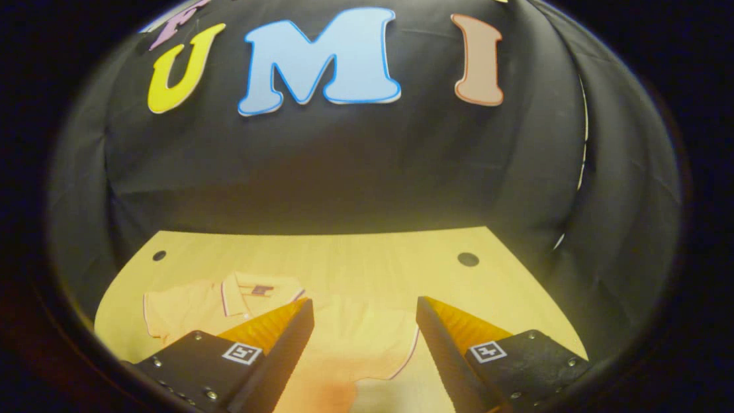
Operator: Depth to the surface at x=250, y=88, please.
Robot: It's about 42.7cm away.
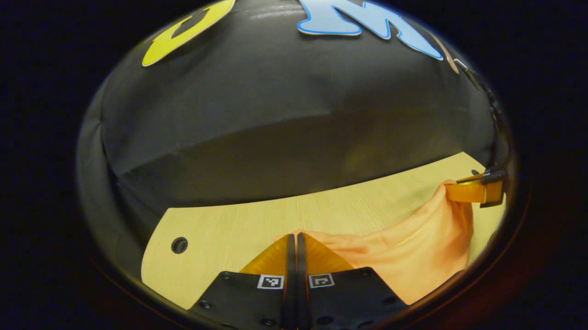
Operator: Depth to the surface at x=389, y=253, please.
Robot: It's about 14.0cm away.
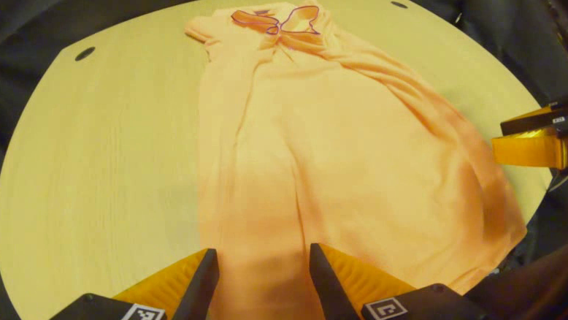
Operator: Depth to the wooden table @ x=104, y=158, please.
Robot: It's about 20.2cm away.
